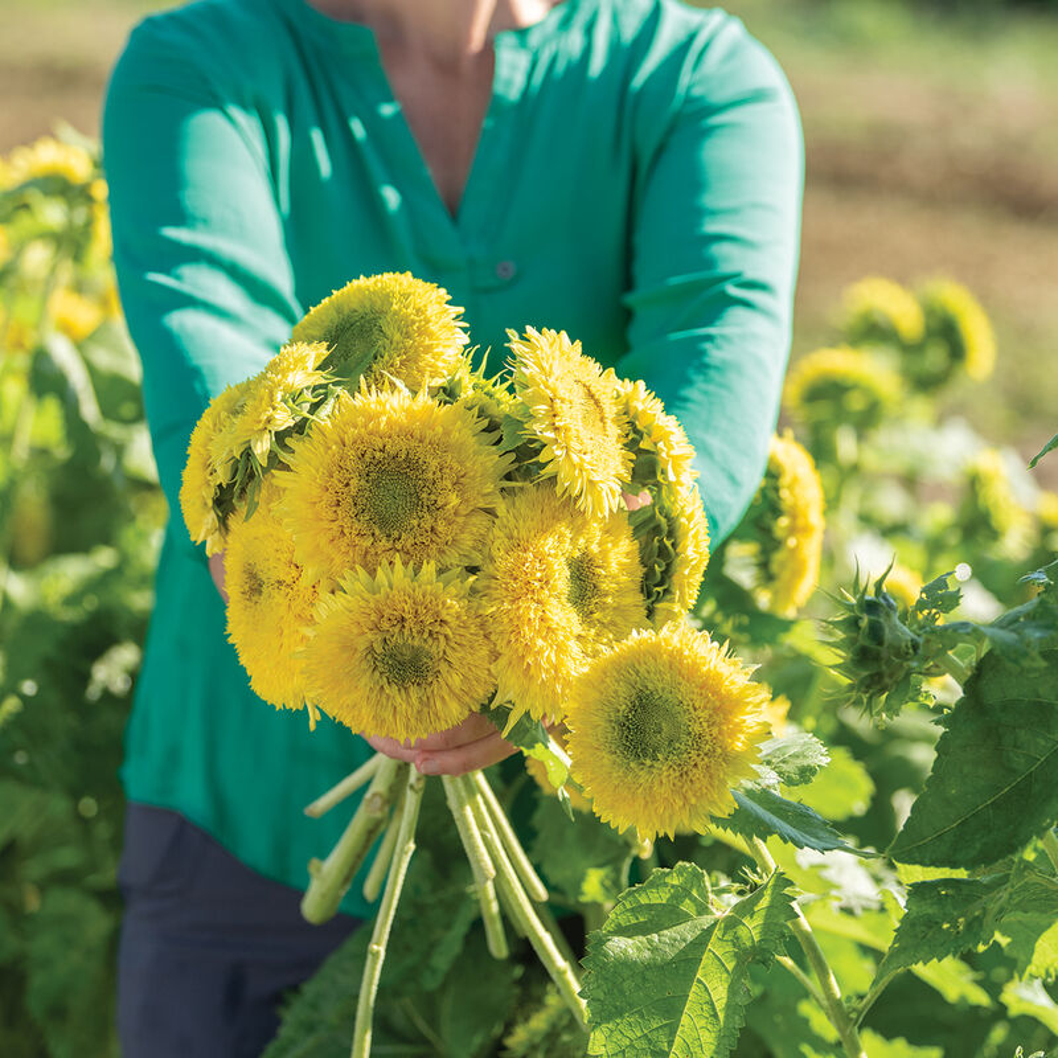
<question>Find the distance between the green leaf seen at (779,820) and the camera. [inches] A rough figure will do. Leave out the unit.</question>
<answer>42</answer>
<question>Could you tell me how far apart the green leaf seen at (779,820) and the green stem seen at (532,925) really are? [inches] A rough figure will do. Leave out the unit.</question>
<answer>8</answer>
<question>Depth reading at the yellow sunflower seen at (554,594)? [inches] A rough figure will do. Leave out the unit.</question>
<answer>41</answer>
